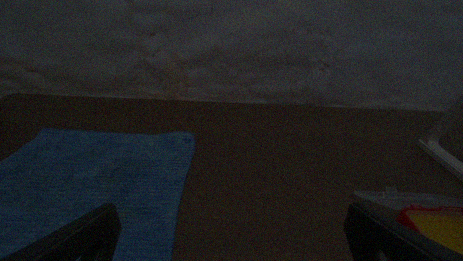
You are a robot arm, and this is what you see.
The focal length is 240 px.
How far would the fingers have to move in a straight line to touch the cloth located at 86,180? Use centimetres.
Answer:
32.0
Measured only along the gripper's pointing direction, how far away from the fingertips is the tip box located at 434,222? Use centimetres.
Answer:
13.7
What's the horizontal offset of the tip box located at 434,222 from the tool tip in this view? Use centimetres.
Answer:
right 23.0
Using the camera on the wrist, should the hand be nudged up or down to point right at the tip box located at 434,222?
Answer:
down
